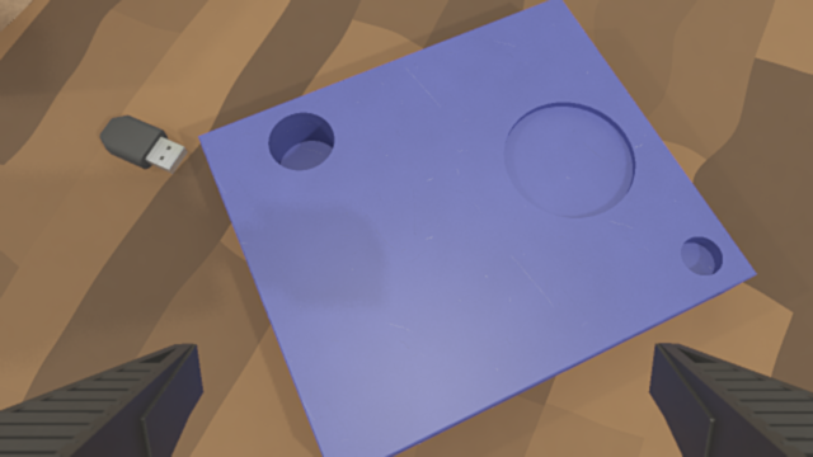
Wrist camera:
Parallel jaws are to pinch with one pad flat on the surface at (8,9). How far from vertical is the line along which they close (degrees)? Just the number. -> 90
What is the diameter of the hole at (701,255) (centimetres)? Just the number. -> 1.5
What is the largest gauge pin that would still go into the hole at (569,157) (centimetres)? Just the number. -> 5.1
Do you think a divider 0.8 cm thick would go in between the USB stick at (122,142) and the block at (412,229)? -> Yes.
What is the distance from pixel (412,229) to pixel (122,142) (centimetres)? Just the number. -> 13.0
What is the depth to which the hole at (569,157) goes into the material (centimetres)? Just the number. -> 0.3
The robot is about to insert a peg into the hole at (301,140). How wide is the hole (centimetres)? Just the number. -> 2.6
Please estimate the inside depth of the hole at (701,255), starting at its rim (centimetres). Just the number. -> 0.7
